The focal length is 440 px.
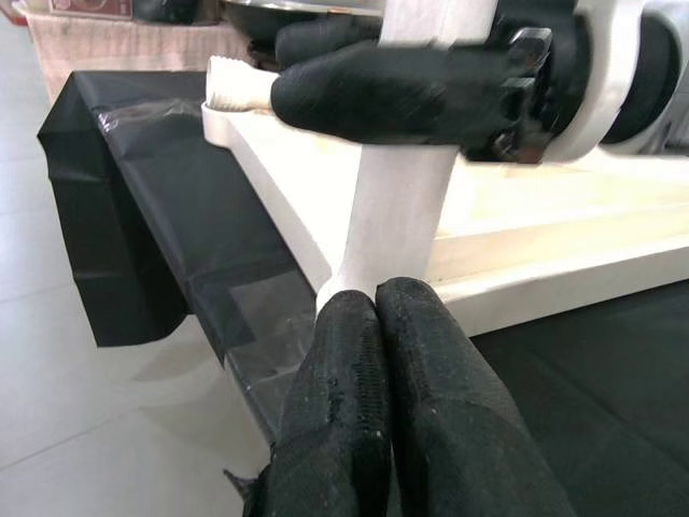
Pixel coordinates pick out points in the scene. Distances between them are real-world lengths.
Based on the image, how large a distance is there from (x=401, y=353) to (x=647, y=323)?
0.297 meters

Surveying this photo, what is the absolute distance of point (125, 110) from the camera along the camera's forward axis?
471 mm

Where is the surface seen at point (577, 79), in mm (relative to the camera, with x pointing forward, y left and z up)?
(131, -67, 53)

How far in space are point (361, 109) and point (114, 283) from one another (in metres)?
0.777

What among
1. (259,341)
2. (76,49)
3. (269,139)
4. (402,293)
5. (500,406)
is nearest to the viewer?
(500,406)

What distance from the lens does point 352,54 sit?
112mm

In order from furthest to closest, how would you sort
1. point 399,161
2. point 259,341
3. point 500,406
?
point 259,341
point 399,161
point 500,406

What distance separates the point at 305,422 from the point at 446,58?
0.317ft

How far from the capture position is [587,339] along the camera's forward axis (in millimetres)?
274

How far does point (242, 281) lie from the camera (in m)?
0.275

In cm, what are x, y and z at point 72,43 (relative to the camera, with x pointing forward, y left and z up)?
(97.0, 63.3, 47.9)

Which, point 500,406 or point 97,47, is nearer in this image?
point 500,406

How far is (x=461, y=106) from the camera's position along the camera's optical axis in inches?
4.60

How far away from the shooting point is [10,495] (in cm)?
71.8

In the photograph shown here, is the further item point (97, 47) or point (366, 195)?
point (97, 47)

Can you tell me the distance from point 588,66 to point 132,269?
2.552 ft

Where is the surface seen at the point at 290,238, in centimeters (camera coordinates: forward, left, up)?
(30.1, 4.3, 1.2)

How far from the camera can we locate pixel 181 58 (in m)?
1.122

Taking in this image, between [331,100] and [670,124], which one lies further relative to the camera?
[670,124]

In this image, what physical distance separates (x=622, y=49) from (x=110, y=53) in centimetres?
118.6

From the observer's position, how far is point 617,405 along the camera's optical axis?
235 millimetres

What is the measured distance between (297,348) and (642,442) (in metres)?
0.180

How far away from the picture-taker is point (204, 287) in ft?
0.885
